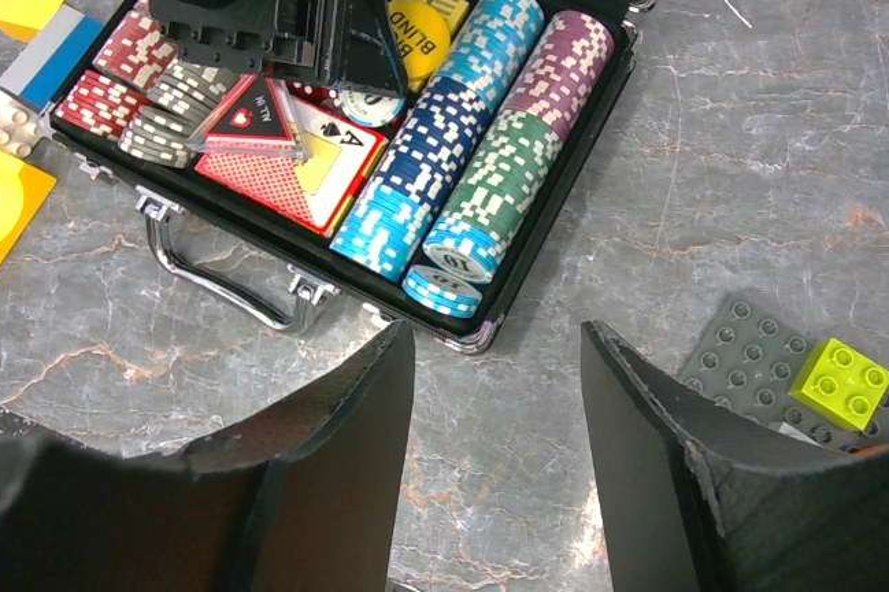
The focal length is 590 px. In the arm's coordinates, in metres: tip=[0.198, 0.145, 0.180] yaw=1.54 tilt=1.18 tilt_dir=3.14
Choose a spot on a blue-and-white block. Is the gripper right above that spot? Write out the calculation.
Blue-and-white block: pixel (51, 56)
Where the gripper would land: (526, 391)
Gap right in the picture ≈ -0.283 m
Gap up in the picture ≈ 0.198 m
Picture right, in the arm's axes = (cos(yaw), sin(yaw)) = (cos(1.54), sin(1.54)) = (0.031, 1.000)
Picture up, in the arm's axes = (-sin(yaw), cos(yaw)) = (-1.000, 0.031)
Move = gap right × picture right + gap up × picture up = -0.283 × (0.031, 1.000) + 0.198 × (-1.000, 0.031) = (-0.207, -0.277) m
New position = tip + move = (0.198, 0.145) + (-0.207, -0.277) = (-0.009, -0.132) m
Distance to move = √((-0.207)² + (-0.277)²) = 0.346 m
Lined up (within 0.02 m)? 0.346 ≥ 0.02, so no
